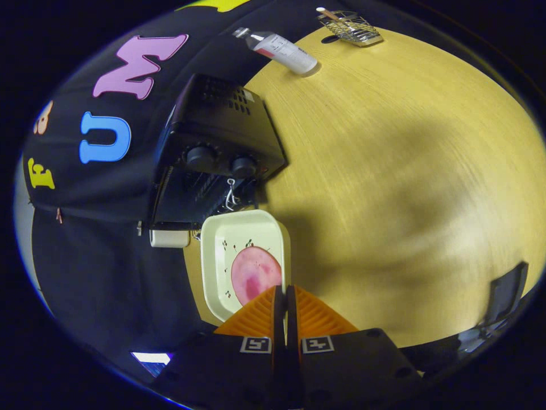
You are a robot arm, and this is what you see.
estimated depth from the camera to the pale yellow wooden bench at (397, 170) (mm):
174
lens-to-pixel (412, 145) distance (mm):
158
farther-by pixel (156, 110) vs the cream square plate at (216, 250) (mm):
320
